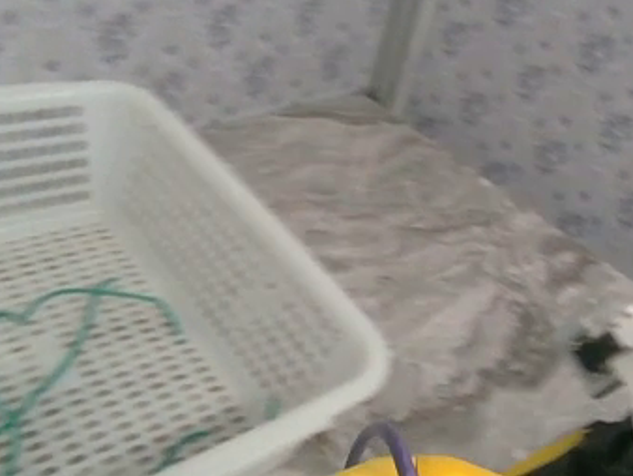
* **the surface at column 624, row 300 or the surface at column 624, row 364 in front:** The surface at column 624, row 364.
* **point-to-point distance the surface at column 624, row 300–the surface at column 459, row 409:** 24.7 centimeters.
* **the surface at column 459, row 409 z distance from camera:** 53.0 centimeters.
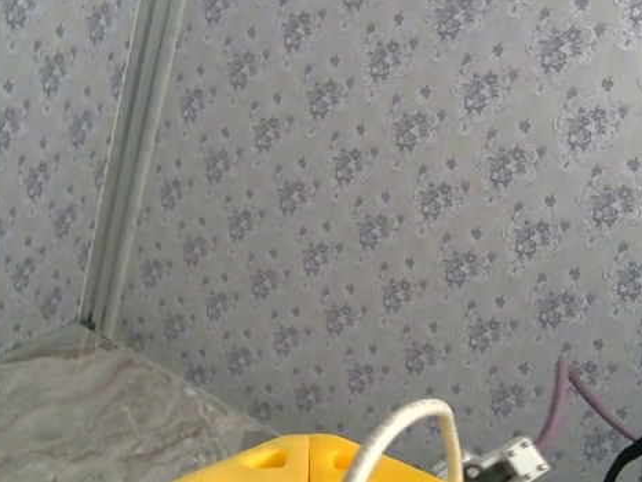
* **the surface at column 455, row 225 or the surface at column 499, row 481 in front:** The surface at column 499, row 481.
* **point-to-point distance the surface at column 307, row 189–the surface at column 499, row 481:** 47.1 centimeters.
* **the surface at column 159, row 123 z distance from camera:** 75.1 centimeters.
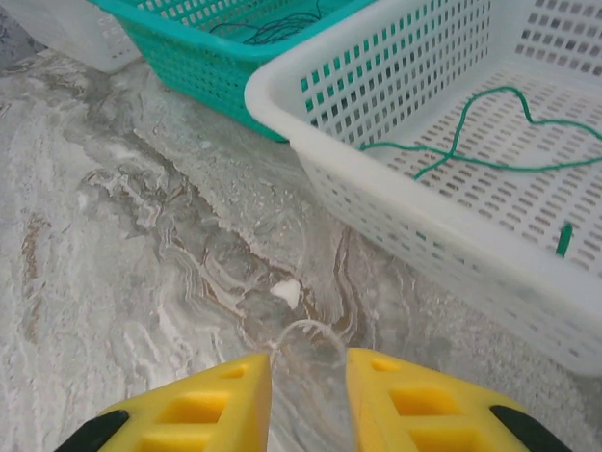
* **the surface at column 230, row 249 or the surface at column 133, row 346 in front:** The surface at column 133, row 346.
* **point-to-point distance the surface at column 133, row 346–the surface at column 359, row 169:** 17.5 centimeters.
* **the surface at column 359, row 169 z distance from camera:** 16.0 centimeters.
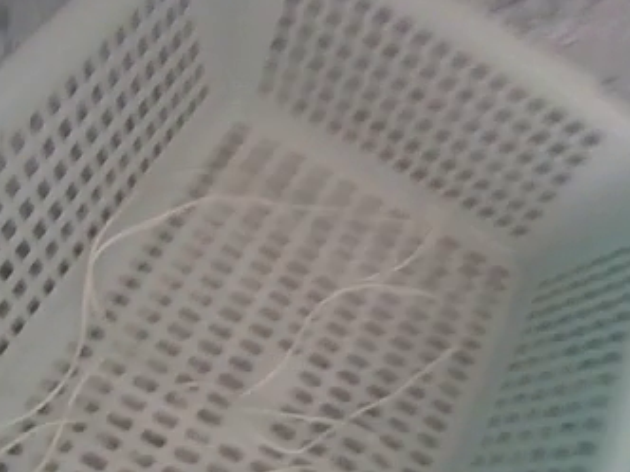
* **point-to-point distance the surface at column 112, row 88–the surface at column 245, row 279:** 10.7 centimeters.
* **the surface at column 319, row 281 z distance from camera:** 37.7 centimeters.
